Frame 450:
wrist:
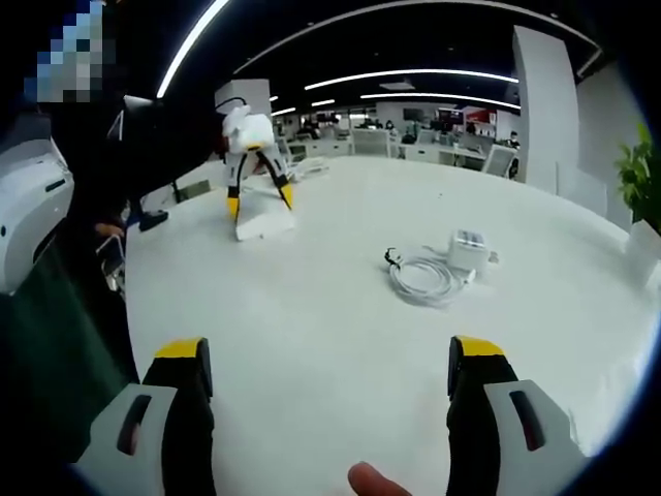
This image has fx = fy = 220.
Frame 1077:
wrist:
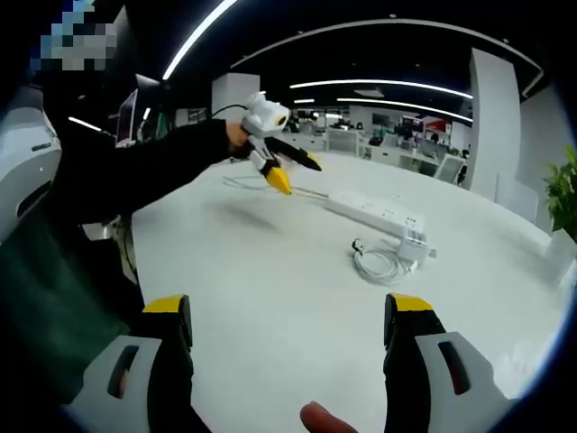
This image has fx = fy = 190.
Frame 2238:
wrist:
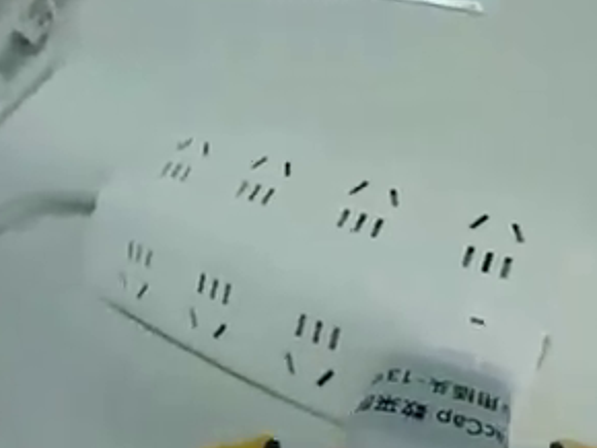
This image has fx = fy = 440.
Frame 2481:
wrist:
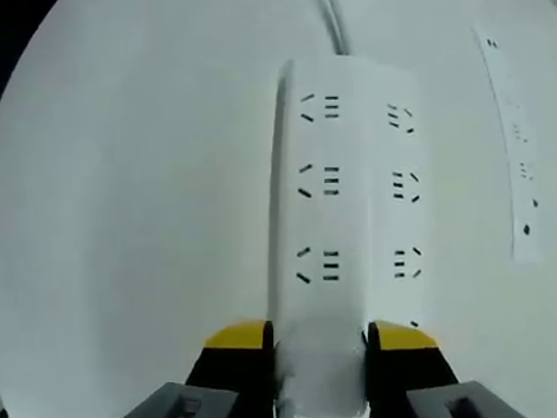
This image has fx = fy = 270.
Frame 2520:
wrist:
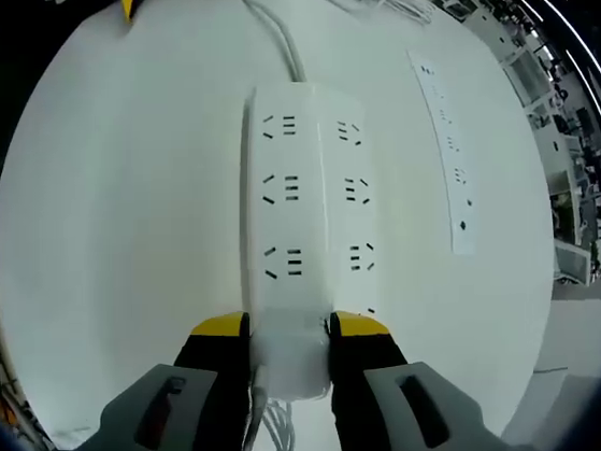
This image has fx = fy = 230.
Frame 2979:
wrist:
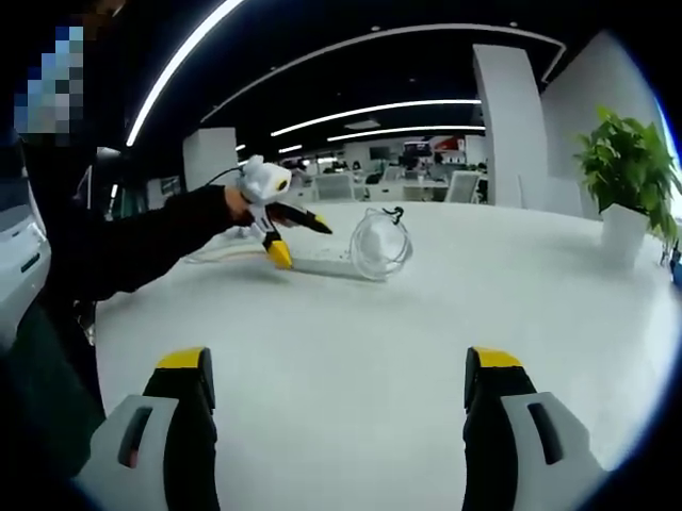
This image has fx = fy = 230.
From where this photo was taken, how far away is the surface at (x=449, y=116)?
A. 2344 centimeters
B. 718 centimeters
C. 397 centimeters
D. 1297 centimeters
C
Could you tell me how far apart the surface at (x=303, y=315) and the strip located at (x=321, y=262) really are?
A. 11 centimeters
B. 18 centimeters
A
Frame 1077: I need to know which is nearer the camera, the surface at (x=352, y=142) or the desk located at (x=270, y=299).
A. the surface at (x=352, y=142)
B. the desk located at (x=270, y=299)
B
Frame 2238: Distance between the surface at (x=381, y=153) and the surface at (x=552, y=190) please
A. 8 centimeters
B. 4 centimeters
A
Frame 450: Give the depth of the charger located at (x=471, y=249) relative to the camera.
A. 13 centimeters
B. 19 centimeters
B
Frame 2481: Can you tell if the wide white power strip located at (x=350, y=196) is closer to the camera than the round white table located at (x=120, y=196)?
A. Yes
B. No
A
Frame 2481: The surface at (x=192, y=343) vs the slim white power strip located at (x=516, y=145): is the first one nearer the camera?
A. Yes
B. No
A
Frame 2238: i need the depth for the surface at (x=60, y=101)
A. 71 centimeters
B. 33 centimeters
B
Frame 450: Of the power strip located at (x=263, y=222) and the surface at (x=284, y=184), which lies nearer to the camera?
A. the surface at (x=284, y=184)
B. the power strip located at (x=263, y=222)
B
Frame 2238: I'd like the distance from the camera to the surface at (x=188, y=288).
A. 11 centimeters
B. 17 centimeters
B
